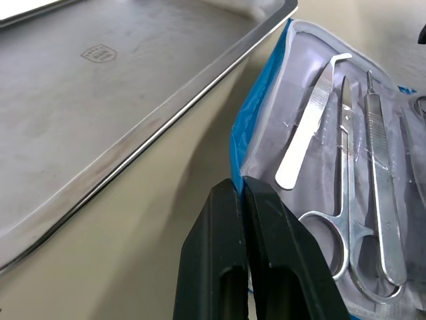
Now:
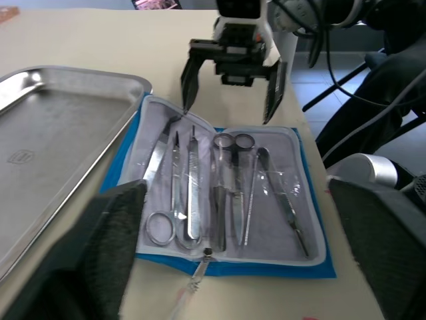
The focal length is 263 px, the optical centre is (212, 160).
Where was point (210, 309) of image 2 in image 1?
out of view
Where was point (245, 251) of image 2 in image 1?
out of view
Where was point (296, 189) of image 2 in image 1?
out of view
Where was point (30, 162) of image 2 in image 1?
[109, 64]
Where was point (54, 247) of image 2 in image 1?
on the gripper
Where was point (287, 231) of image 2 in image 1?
out of view
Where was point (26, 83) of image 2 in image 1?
out of view
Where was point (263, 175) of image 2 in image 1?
out of view
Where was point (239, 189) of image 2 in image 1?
out of view
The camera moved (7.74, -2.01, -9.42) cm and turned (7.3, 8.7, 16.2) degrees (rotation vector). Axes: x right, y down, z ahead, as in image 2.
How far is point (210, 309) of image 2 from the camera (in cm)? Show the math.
Same point in image 1: out of view, so can't triangulate
Estimated depth ≈ 16.5 cm
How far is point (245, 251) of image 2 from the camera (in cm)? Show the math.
Same point in image 1: out of view, so can't triangulate
Estimated depth ≈ 18.8 cm
